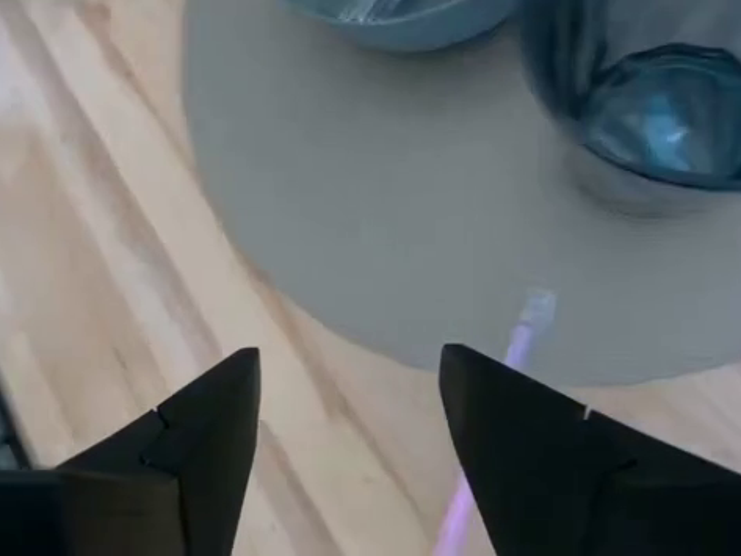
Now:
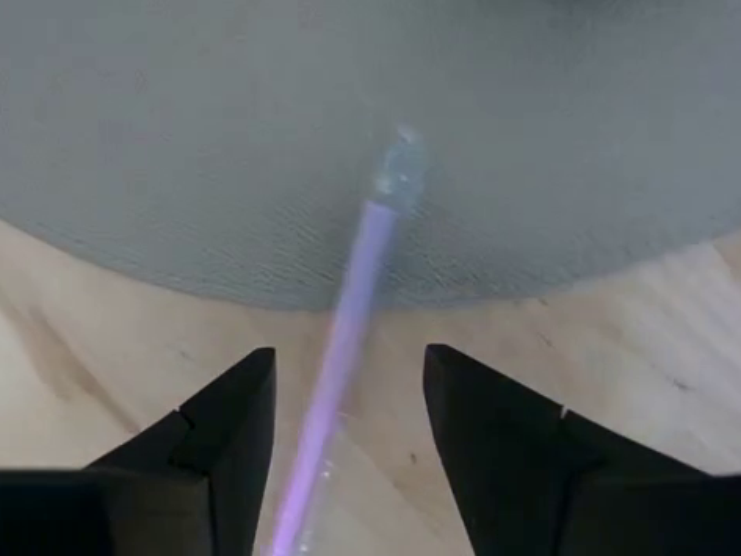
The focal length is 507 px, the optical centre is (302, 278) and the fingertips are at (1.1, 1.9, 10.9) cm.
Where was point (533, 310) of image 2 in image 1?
[620, 395]
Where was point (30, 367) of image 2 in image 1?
[313, 396]
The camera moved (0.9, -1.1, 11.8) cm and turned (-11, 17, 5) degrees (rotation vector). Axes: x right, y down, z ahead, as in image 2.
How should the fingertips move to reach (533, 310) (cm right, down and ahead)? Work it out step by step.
In image 1: (620, 395)
Lens distortion: small
Corrected for the turn = (620, 395) rotated by (11, -17, -5) degrees = (438, 269)
Parallax in x = 438 - 533 = -95 px
Pixels from centre = 438 - 302 = 136 px
Depth = (focal length * move right - pixels from centre * move ahead) / parallax = (507 * 0.9 - 136 * 11.8) / (-95) = (456.3 - 1604.8) / (-95) = -1148.5 / (-95) = 12.1 cm
Right of the camera = (x - centre x) * depth / focal length = (533 - 302) * 12.1 / 507 = 5.5 cm
Down from the camera = (y - centre y) * depth / focal length = (310 - 278) * 12.1 / 507 = 0.8 cm
Offset = (right, down, depth) - fingertips = (5.5, 0.8, 12.1) - (1.1, 1.9, 10.9) = (4.4, -1.1, 1.2) cm
Would closing now pinch that exact spot? maybe
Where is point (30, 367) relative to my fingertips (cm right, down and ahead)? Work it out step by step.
In image 1: (313, 396)
Lens distortion: small
Corrected for the turn = (313, 396) rotated by (11, -17, -5) degrees = (167, 304)
Parallax in x = 167 - 30 = 137 px
Pixels from centre = 167 - 302 = -135 px
Depth = (focal length * move right - pixels from centre * move ahead) / parallax = (507 * 0.9 - (-135) * 11.8) / 137 = (456.3 - (-1593)) / 137 = 2049.3 / 137 = 15.0 cm
Right of the camera = (x - centre x) * depth / focal length = (30 - 302) * 15.0 / 507 = -8.0 cm
Down from the camera = (y - centre y) * depth / focal length = (367 - 278) * 15.0 / 507 = 2.6 cm
Offset = (right, down, depth) - fingertips = (-8.0, 2.6, 15.0) - (1.1, 1.9, 10.9) = (-9.1, 0.7, 4.1) cm
Would closing now pinch that exact spot? no
